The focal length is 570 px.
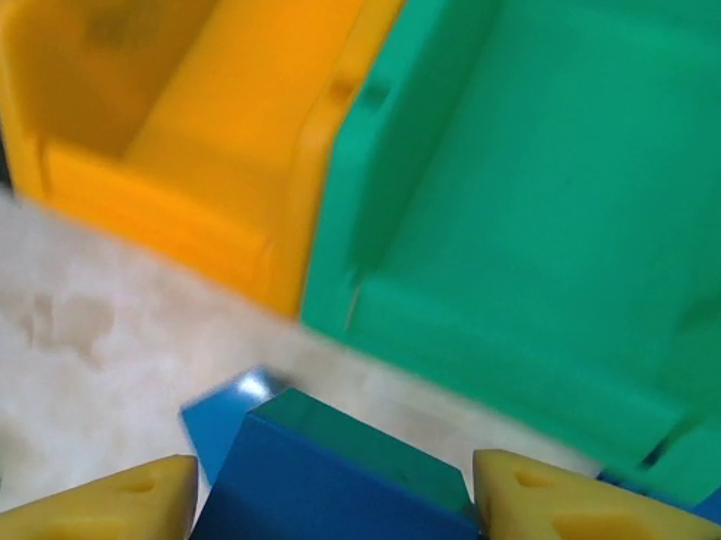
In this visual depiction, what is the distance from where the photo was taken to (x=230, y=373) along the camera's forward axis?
218mm

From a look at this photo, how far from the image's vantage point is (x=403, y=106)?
149mm

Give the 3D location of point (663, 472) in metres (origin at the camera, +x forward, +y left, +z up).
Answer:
(0.154, -0.080, -0.053)

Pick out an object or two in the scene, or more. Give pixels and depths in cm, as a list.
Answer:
- green bin [554,176]: 21.9 cm
- blue brick [322,516]: 7.9 cm
- orange-yellow bin [221,75]: 24.7 cm

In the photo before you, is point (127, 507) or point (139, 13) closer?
point (127, 507)

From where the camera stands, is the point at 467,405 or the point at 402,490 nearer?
the point at 402,490

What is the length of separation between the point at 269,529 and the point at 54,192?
0.167 m

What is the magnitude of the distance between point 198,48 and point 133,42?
0.039 meters

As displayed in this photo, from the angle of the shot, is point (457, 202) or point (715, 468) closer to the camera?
point (715, 468)

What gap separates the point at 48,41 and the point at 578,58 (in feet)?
0.643

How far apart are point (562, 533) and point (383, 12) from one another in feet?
0.432

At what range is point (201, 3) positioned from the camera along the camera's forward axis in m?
0.245

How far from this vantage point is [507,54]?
0.763 feet

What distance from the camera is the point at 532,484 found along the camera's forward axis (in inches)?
3.20

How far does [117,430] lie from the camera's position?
21.6cm

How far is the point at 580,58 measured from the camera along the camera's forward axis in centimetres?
22.9

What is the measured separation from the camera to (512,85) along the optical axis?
22.9 cm

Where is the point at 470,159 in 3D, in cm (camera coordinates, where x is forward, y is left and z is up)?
(22.5, -4.2, 4.3)
